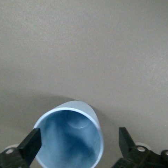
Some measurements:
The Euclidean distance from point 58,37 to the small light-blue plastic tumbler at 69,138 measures 17.1 cm.
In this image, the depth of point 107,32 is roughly 23.7 cm.
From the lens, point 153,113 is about 25.0 cm away.
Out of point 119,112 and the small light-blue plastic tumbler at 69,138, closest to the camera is the small light-blue plastic tumbler at 69,138.
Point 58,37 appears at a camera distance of 23.9 cm.
